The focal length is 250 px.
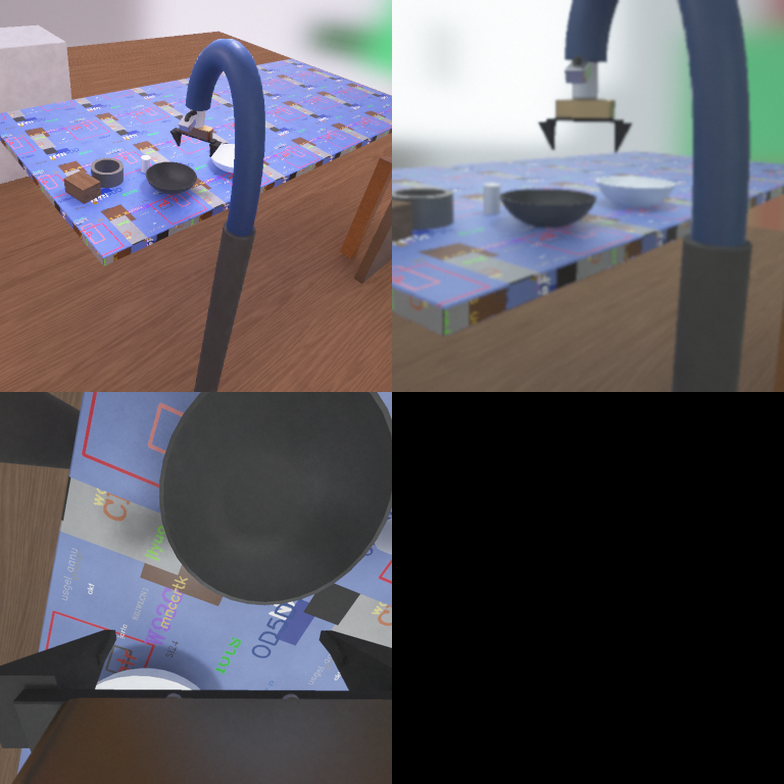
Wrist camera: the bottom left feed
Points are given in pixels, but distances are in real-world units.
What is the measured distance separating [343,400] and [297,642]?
0.671 feet

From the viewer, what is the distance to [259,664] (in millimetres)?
277

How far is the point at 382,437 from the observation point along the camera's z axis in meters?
0.157

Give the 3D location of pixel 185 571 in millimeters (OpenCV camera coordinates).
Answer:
(-10, -16, 237)

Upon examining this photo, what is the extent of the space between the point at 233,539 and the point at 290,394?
10.4 centimetres

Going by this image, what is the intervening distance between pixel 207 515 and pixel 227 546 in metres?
0.031

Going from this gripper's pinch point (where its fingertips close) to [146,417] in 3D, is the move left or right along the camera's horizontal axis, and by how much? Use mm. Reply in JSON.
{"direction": "left", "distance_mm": 48}

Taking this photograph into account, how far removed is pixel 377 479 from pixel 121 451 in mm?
188

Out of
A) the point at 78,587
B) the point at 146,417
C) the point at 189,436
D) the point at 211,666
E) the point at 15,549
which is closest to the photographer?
the point at 189,436

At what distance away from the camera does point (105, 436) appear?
19.6cm

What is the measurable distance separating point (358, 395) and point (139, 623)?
0.800ft

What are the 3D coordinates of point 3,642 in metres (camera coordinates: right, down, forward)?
(-1.094, 0.308, 1.426)

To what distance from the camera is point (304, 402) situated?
16.7 cm

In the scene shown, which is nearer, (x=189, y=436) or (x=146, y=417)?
(x=189, y=436)

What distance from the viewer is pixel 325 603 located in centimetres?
24.6

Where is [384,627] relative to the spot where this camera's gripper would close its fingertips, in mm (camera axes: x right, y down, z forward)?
(180, 16, 126)

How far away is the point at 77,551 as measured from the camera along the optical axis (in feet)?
0.763

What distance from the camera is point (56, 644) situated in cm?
27.4

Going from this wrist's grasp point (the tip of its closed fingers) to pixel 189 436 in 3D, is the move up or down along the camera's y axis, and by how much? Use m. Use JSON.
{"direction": "up", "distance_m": 0.124}

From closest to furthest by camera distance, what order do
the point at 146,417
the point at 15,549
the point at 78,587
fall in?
the point at 146,417, the point at 78,587, the point at 15,549

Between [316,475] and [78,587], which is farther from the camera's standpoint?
[78,587]

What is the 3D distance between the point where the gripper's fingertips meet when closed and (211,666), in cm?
16.4

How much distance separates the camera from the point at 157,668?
283 mm

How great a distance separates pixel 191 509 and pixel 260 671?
0.624ft

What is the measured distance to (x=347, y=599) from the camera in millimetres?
243

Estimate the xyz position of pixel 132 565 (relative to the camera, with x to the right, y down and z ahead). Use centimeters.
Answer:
(-6.0, -2.1, 23.7)

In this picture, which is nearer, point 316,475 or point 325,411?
point 325,411
